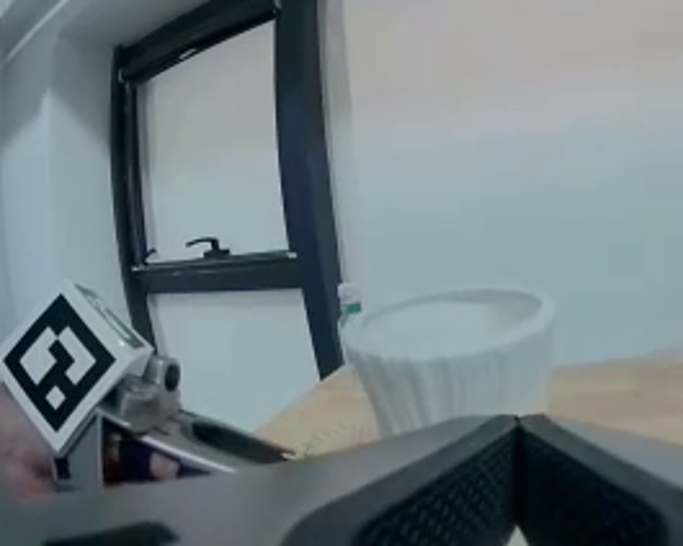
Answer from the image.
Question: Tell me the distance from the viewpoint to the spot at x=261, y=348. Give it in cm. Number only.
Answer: 134.8

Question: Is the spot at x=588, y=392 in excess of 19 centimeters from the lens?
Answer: Yes.

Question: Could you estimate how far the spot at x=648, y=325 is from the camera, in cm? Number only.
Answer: 75.5

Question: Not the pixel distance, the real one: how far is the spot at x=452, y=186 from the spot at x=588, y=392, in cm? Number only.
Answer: 64.9

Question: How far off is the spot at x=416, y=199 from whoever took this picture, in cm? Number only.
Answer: 102.1

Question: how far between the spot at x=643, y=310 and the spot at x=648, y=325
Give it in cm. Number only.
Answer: 4.6

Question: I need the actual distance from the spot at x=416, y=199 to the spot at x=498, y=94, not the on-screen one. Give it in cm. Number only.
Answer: 35.3

